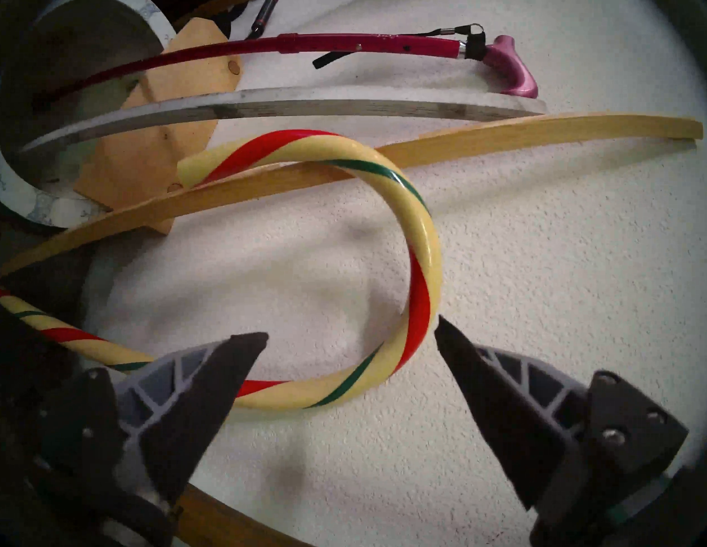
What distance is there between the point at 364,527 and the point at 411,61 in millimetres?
474

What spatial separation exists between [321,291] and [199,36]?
482 millimetres

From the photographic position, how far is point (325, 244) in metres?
0.261

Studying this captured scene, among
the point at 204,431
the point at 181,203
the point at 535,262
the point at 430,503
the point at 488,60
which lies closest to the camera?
the point at 204,431

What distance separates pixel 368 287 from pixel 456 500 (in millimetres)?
168

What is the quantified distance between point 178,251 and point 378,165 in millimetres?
304

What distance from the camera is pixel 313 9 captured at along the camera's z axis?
47.2cm

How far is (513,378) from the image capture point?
0.075m

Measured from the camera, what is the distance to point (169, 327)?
0.997ft

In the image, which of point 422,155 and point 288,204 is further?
point 288,204

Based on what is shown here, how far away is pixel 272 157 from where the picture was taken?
17.9cm

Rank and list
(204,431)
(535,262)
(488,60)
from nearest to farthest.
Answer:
(204,431)
(535,262)
(488,60)

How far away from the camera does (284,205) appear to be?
0.297 metres

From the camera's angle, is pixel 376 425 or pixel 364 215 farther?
pixel 364 215

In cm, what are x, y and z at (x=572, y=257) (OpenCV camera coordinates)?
(16.2, -1.2, 18.3)

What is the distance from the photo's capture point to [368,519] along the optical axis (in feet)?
0.567

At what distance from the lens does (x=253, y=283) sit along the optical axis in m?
0.278

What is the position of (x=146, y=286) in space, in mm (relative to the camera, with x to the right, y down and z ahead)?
(-289, 19, 348)

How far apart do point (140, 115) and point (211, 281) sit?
19.1 cm

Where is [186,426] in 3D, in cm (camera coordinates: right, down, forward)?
(-4.6, 4.2, 6.7)

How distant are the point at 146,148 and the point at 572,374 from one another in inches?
20.56

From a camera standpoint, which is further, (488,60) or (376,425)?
(488,60)

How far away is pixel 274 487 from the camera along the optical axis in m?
0.203
